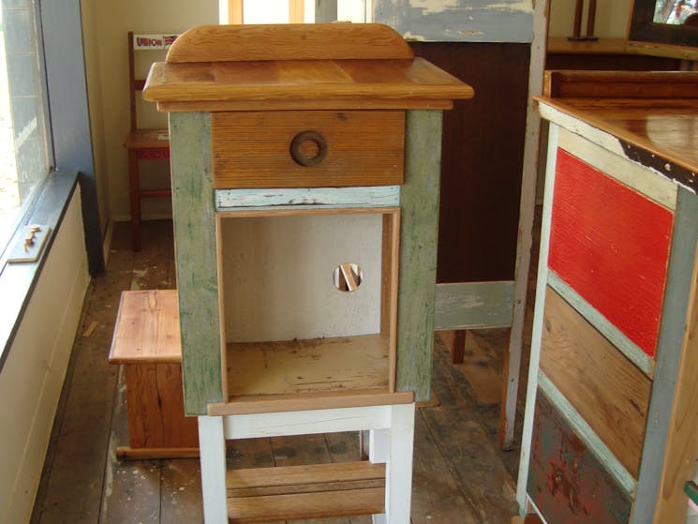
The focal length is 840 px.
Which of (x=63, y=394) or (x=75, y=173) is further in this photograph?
(x=75, y=173)

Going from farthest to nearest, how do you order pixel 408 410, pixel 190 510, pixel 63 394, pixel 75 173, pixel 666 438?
pixel 75 173, pixel 63 394, pixel 190 510, pixel 408 410, pixel 666 438

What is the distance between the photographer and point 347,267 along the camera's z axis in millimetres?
1762

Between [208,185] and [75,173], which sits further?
[75,173]

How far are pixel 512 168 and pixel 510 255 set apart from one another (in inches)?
9.6

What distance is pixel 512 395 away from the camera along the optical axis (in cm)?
245

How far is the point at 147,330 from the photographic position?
2445 millimetres

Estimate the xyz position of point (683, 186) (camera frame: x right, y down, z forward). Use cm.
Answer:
(47, -11, 116)

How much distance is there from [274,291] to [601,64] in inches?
129

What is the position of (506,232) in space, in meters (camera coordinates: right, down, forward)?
(0.44, -0.08, 2.31)

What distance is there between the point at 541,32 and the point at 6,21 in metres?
1.84

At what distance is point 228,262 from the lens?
1706mm

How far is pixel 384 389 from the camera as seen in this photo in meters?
1.60

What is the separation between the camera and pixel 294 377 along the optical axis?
5.36 ft

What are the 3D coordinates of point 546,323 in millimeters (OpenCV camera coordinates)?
(413, 129, 1746)

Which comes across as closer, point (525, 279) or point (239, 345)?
point (239, 345)

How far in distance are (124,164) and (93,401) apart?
2.17 m

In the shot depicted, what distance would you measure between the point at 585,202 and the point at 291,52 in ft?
1.99

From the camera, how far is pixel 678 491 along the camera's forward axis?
4.26 ft

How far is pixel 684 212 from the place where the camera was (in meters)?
1.21

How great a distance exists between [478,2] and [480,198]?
509 mm

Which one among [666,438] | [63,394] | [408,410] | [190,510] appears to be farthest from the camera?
[63,394]

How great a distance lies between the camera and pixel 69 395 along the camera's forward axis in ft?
9.04
